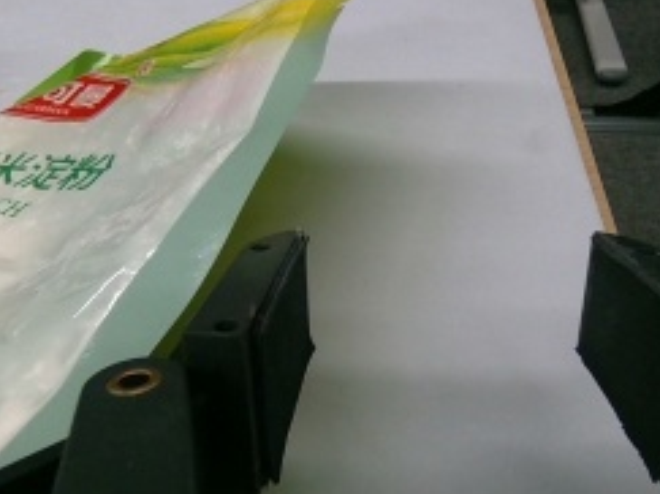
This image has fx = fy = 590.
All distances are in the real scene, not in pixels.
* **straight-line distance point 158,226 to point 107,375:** 32 mm
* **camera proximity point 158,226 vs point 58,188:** point 158,226
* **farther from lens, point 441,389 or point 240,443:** point 441,389
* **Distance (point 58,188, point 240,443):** 76 mm
